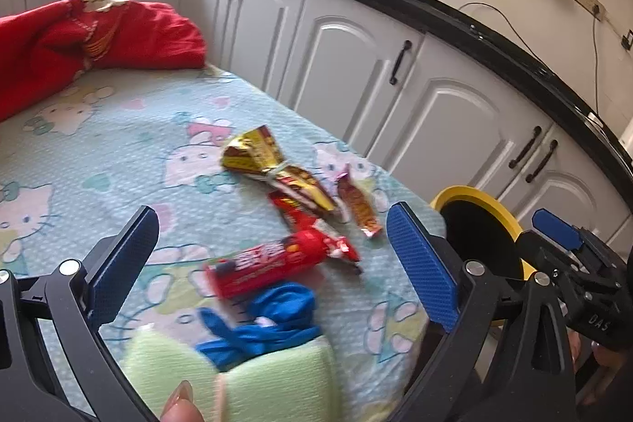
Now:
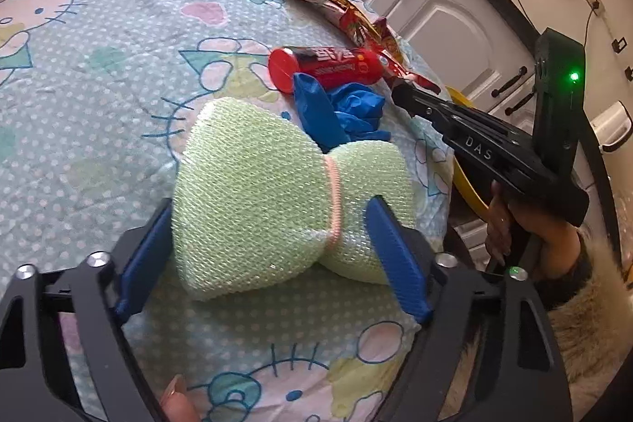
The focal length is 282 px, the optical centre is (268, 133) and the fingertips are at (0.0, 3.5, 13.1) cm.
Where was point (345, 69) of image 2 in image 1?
[272, 268]
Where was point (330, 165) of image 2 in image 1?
[221, 392]
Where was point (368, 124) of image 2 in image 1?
[282, 333]
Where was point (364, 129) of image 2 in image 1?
[276, 338]
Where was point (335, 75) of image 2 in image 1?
[260, 278]
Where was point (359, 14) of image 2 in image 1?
[308, 186]
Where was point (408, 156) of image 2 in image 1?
[358, 330]
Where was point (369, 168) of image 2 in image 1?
[264, 384]
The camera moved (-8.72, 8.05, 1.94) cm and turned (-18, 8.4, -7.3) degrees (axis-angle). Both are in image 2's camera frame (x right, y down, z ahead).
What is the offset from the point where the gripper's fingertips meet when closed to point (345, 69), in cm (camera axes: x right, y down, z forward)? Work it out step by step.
Same point in image 1: (272, 268)
Lens distortion: small
Without the rotation = (272, 268) rotated by (18, -8.4, 7.3) degrees = (221, 169)
Parallax in x = 221 - 345 = -124 px
Pixels from centre = 221 - 268 = -47 px
Depth = (focal length · move right - pixels from centre · move ahead) / parallax = (282 · (-8.72) - (-47) · 1.94) / (-124) = (-2459.04 - (-91.18)) / (-124) = -2367.86 / (-124) = 19.1 cm
Right of the camera ≈ 5.4 cm
Down from the camera ≈ -4.6 cm
Offset = (right, down, depth) - fingertips = (5.4, -4.6, 19.1) - (0.0, 3.5, 13.1) = (5.4, -8.1, 6.0) cm
Between the fingers? no
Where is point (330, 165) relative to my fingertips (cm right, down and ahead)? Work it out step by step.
Same point in image 1: (221, 392)
Lens distortion: too large to triangulate
Depth ≈ 11.5 cm
Right of the camera = (x - centre x) · depth / focal length = (330 - 268) · 11.5 / 282 = 2.5 cm
Down from the camera = (y - centre y) · depth / focal length = (165 - 133) · 11.5 / 282 = 1.3 cm
Offset = (right, down, depth) - fingertips = (2.5, 1.3, 11.5) - (0.0, 3.5, 13.1) = (2.5, -2.2, -1.6) cm
Between the fingers? no
